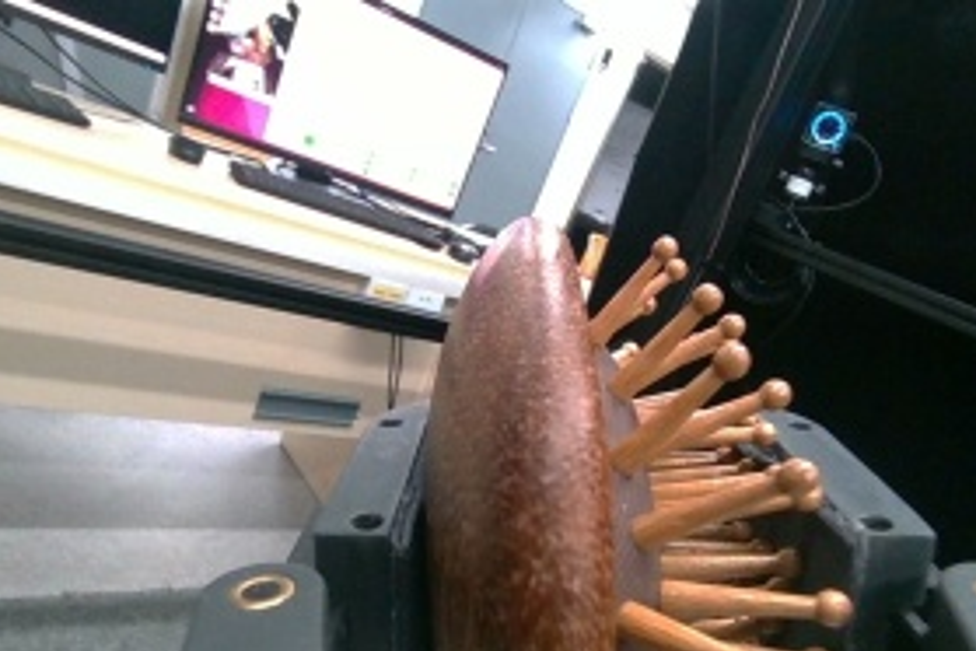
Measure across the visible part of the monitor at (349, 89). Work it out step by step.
True size ≈ 61.7 cm
Edges: (193, 42), (484, 131)
Size in the image = √((484 − 193)² + (131 − 42)²) = 304 px
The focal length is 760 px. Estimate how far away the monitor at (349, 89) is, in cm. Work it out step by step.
Depth = focal length × true size / size in the image = 760 × 61.7 / 304 = 154.2 cm
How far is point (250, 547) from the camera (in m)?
1.658
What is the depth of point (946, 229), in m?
1.208
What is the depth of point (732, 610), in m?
0.088
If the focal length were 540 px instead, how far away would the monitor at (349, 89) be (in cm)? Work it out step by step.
Depth = focal length × true size / size in the image = 540 × 61.7 / 304 = 109.6 cm
